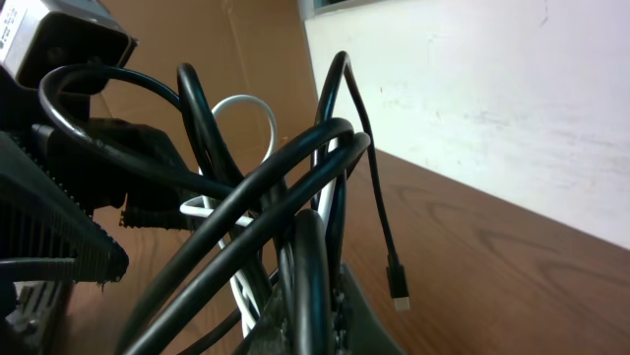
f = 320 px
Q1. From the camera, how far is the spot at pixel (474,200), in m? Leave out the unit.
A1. 0.584

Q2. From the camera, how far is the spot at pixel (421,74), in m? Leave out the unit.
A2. 0.644

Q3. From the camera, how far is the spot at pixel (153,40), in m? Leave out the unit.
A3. 0.836

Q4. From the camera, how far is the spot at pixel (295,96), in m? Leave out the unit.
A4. 1.062

